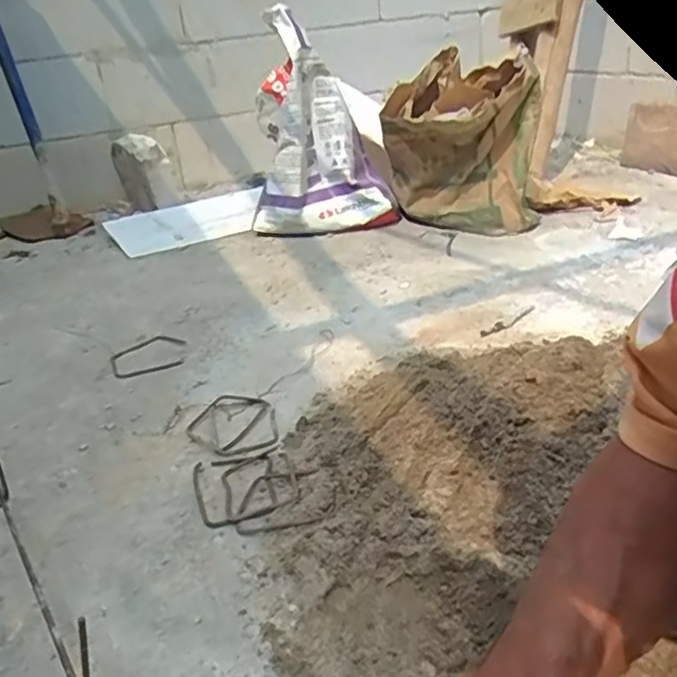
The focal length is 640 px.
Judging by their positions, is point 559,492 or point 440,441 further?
point 440,441

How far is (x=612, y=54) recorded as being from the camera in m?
1.934

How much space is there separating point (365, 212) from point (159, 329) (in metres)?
0.578

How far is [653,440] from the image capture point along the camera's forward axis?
1.104ft

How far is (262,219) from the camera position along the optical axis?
4.843 ft

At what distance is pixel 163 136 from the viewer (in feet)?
6.318

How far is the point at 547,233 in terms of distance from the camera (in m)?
1.349

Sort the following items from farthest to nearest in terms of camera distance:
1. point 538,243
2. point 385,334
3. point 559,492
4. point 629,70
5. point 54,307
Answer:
point 629,70 > point 538,243 > point 54,307 > point 385,334 > point 559,492

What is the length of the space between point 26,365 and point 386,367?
543 mm

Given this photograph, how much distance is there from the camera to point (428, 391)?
717 millimetres

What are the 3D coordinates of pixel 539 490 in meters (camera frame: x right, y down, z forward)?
(0.170, 0.129, 0.546)

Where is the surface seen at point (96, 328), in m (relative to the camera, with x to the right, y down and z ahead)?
(-0.406, -0.018, 1.080)

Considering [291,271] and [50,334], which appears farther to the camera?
[291,271]

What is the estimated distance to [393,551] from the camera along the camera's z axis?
554 millimetres

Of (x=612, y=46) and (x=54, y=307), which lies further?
(x=612, y=46)

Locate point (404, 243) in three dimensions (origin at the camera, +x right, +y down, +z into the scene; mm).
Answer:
(139, -200, 1357)

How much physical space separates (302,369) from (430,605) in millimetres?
432

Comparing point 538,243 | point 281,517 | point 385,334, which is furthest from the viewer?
point 538,243

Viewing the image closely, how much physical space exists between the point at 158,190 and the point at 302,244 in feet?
1.531

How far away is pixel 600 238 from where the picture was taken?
4.303 feet

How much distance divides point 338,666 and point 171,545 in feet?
0.691

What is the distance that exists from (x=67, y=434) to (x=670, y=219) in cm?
122.3

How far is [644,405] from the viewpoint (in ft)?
1.131
